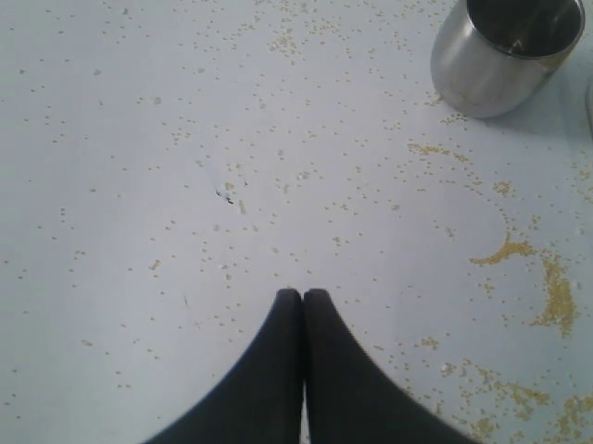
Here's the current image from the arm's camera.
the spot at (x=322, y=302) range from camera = 11 cm
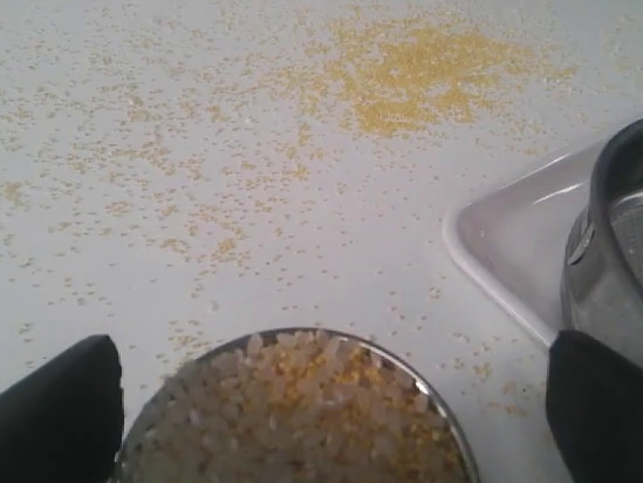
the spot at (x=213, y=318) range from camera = 22 cm
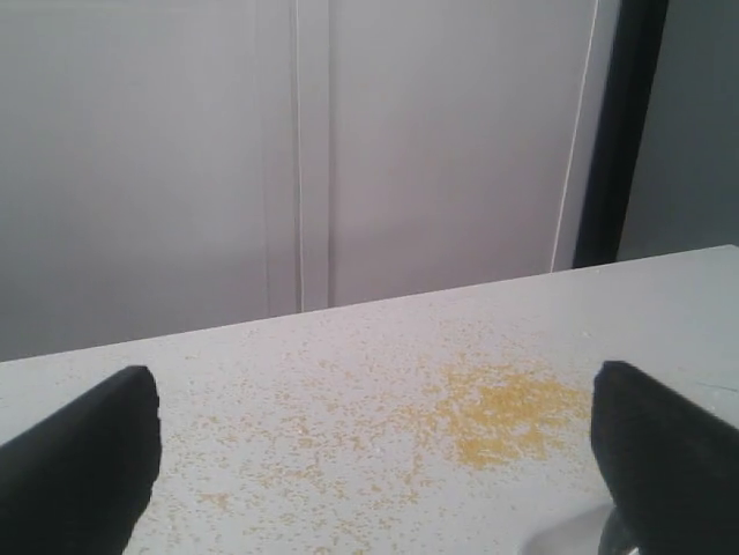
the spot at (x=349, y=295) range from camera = 115 cm
